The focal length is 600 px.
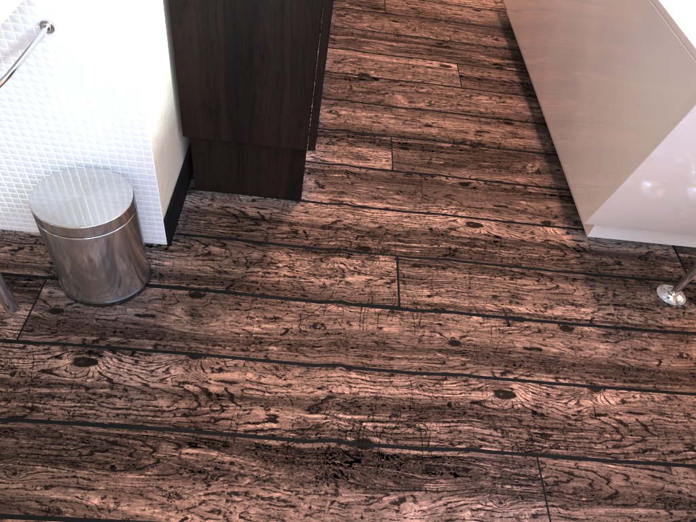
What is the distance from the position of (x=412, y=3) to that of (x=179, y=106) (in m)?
1.82

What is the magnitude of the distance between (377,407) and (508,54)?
1993mm

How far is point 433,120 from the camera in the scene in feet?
7.45

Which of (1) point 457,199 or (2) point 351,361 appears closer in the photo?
(2) point 351,361

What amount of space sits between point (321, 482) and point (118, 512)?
0.41 m

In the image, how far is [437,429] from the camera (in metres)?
1.39

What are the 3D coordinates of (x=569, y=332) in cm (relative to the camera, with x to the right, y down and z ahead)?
(60, 13, 163)

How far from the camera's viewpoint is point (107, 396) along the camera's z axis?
134 centimetres

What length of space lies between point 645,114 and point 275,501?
4.14 ft

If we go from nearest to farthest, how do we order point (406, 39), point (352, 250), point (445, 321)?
point (445, 321)
point (352, 250)
point (406, 39)

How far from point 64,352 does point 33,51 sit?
652 mm

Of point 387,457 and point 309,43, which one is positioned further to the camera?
point 309,43

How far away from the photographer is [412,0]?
3022 millimetres

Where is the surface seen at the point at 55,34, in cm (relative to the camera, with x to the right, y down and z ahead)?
(-57, -49, 117)

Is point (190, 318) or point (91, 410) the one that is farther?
point (190, 318)

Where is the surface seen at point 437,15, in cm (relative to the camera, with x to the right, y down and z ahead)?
(44, -132, 294)

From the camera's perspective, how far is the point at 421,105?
92.1 inches

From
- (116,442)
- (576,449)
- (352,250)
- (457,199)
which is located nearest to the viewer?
(116,442)

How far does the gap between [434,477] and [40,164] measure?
3.83 ft

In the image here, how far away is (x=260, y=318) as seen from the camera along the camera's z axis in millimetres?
1531

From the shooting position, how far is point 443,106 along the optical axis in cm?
235

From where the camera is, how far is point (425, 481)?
4.29 ft

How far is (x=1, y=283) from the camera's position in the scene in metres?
1.31
